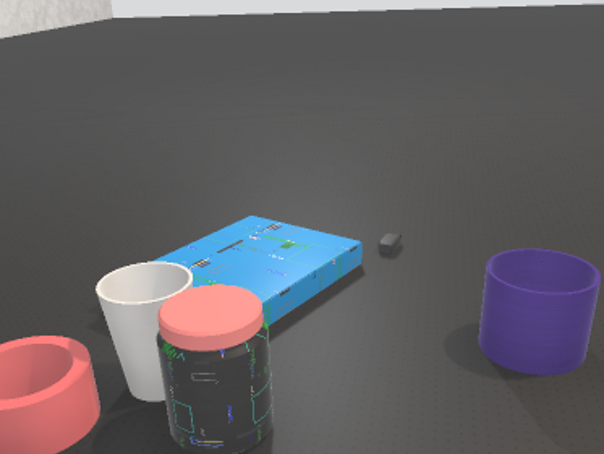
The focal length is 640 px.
depth from camera for the jar at pixel (x=216, y=368)
417 millimeters

please estimate depth for the mug at pixel (x=538, y=318)
516 millimeters

Calculate the distance from point (x=106, y=372) to the cup at pixel (x=140, y=318).
114 millimeters

the depth at the cup at pixel (x=140, y=318)?
475 millimeters

I need the actual distance from point (x=251, y=399) to point (x=122, y=428), not the on-screen one.
119 millimeters

What's the depth of point (x=316, y=401) in this frame?
508 millimeters

